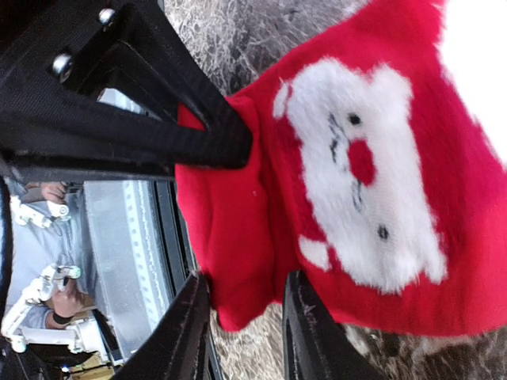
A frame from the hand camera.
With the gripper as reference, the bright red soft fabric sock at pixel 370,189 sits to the right.
